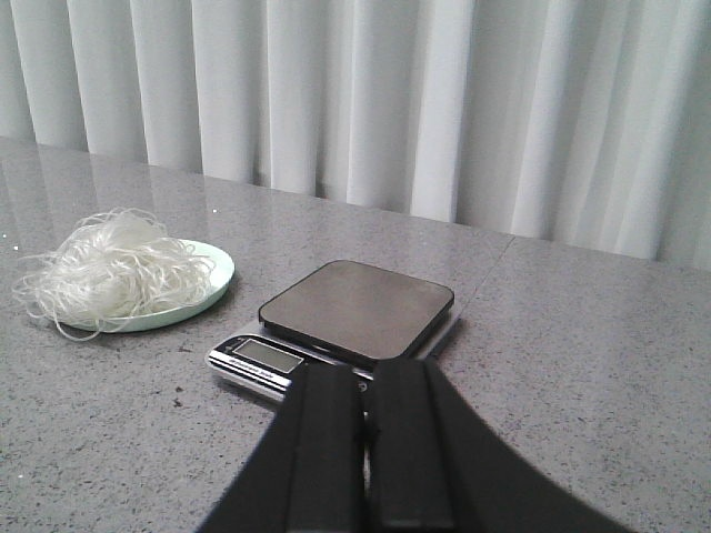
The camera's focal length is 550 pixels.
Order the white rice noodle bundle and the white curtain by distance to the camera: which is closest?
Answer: the white rice noodle bundle
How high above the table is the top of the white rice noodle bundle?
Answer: 7.8 cm
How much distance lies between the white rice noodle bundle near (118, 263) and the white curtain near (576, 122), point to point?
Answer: 56.2 cm
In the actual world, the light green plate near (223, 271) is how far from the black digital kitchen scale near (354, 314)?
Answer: 18.5 cm
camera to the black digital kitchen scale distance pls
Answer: 45.9 cm
